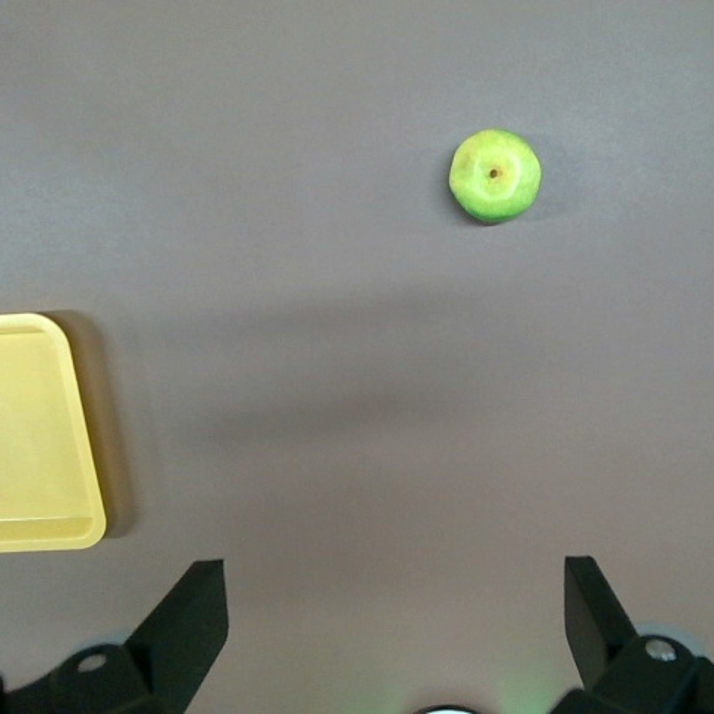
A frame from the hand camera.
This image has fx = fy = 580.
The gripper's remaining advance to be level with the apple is 14 inches.
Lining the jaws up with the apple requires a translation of 3 inches right and 7 inches up.
